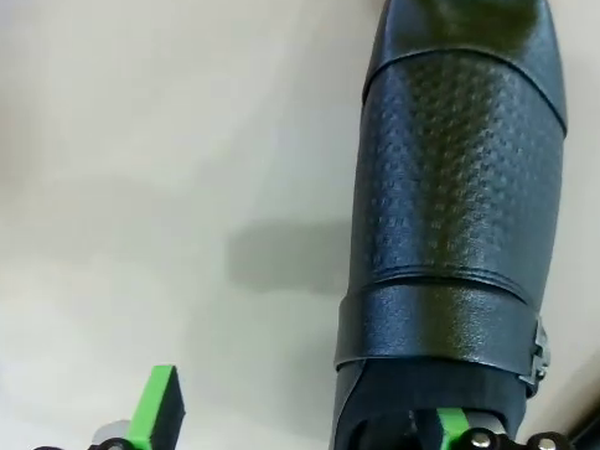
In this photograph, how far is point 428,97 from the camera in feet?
0.458

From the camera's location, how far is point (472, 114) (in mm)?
136

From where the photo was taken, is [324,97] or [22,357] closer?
[324,97]

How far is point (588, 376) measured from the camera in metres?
0.212

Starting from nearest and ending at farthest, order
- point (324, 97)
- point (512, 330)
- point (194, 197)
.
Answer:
1. point (512, 330)
2. point (324, 97)
3. point (194, 197)

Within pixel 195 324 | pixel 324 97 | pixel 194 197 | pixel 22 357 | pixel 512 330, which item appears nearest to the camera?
pixel 512 330

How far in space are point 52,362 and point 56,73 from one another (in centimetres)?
18.5

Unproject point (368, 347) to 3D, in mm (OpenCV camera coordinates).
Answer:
(21, 36, 129)

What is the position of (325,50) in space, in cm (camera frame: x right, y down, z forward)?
(1.1, -7.6, 18.5)

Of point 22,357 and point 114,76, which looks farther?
point 22,357

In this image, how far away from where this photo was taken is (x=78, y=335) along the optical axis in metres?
0.249

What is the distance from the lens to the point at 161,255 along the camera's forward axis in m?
0.224

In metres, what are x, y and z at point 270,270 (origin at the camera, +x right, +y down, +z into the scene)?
(-0.014, 0.022, 0.218)

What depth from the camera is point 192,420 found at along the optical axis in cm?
25.5

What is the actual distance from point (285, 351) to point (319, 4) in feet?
0.561

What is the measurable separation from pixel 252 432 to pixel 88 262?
13.9 centimetres

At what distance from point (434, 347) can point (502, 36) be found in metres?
0.111

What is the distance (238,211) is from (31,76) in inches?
5.42

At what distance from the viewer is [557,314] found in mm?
204

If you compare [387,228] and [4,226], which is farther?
[4,226]

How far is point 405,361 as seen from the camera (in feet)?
0.397

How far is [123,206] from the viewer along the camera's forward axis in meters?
0.219

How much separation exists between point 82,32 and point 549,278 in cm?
26.4
